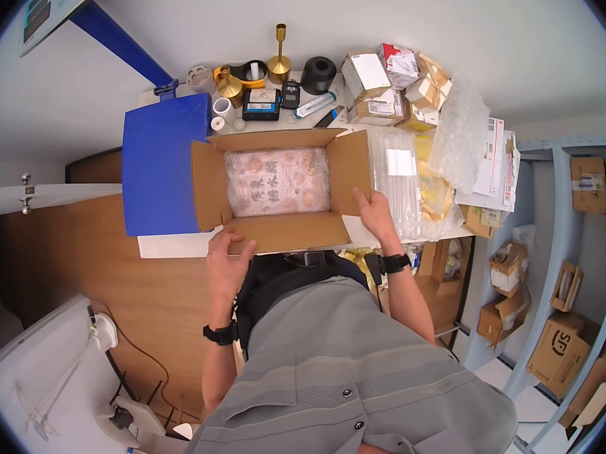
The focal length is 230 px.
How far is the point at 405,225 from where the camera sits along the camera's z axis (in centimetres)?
64.7

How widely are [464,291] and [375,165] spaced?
65.82 inches

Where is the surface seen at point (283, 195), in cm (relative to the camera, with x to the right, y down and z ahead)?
(-5.7, -9.3, 67.4)

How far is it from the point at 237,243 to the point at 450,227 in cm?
70.0

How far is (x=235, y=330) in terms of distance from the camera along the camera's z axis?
41.4 cm

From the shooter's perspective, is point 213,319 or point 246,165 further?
point 246,165

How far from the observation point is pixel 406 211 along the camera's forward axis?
63.7cm

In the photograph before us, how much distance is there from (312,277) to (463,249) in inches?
60.14

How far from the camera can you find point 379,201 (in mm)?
462

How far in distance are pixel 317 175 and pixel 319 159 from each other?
1.88 inches

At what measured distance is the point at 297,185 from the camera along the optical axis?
2.177 ft

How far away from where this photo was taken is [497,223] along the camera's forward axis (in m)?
0.59

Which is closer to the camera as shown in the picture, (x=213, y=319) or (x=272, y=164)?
(x=213, y=319)

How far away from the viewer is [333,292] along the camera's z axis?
433mm

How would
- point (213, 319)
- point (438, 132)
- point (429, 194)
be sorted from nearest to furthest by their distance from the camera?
1. point (213, 319)
2. point (438, 132)
3. point (429, 194)

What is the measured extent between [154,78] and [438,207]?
3.233 ft

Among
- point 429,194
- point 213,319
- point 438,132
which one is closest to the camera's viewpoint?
point 213,319

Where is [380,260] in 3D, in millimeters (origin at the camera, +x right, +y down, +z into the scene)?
(159, 70, 460)

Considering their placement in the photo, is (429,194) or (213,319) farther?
(429,194)

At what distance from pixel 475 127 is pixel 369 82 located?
1.298ft

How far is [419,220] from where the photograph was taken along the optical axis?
0.64 meters

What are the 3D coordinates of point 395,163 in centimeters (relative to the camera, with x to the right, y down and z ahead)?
(26.0, -18.1, 60.7)

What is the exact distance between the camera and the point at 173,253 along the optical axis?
0.69 metres
